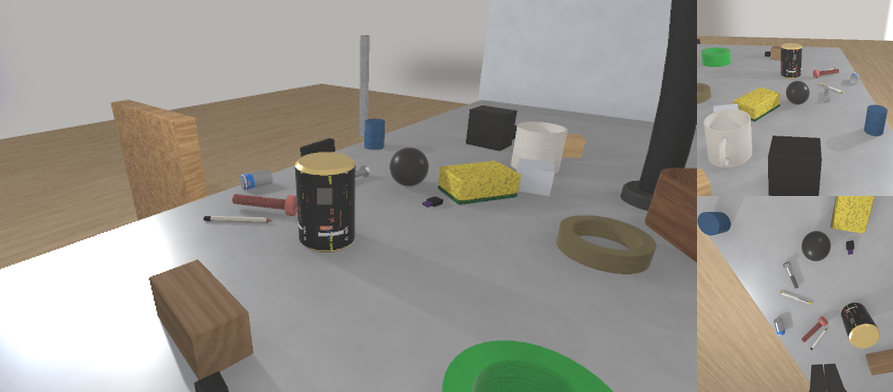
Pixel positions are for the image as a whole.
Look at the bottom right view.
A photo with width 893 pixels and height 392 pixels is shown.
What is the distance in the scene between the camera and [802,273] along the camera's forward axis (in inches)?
17.69

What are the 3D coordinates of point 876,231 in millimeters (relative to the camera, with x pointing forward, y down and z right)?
(393, -148, 192)

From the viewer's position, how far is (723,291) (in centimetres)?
138.7

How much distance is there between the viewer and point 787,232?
0.407 meters

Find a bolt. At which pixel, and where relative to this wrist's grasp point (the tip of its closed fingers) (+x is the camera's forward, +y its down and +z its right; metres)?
(791, 273), offset (0.313, -0.110, -0.031)

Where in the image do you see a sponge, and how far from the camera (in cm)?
(851,213), 34.4 cm

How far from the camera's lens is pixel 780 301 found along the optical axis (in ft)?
1.614

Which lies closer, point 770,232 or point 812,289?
point 770,232

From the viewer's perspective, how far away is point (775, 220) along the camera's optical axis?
397 millimetres

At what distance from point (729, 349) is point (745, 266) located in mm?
1452

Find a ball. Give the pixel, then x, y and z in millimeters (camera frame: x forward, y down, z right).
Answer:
(815, 245), at (352, -100, 44)

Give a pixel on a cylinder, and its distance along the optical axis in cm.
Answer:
(713, 222), 35.2 cm

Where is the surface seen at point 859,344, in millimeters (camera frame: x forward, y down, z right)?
(405, 121, 157)

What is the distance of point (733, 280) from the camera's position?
133.9 cm

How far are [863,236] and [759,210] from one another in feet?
0.825

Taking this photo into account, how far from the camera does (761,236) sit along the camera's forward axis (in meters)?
0.415

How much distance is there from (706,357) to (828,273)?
1.750 m

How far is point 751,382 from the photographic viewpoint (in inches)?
73.37

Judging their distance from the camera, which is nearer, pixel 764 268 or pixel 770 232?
pixel 770 232

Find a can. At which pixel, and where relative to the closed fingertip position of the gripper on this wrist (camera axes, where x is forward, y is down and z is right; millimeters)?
(859,326), offset (262, 16, 129)

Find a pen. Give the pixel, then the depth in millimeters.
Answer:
(795,297), 476 millimeters

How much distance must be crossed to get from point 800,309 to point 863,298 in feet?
0.599
